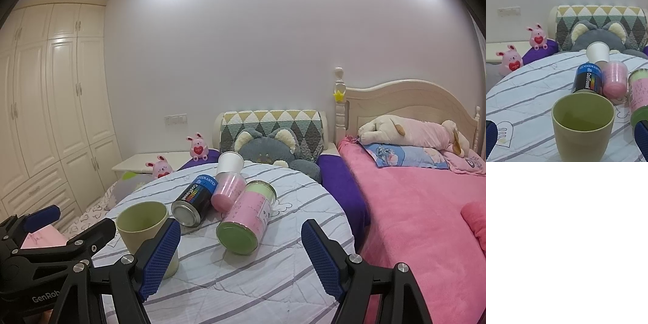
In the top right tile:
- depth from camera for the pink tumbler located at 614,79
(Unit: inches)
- approx. 13.3 inches
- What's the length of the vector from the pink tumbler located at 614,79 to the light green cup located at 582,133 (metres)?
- approx. 0.201 metres
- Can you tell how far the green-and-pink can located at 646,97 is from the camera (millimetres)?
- approx. 255 millimetres
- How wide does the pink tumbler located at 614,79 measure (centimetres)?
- approx. 5.3 centimetres
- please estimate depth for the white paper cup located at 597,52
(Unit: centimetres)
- approx. 44.8 centimetres
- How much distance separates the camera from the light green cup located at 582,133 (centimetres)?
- approx. 16.3 centimetres
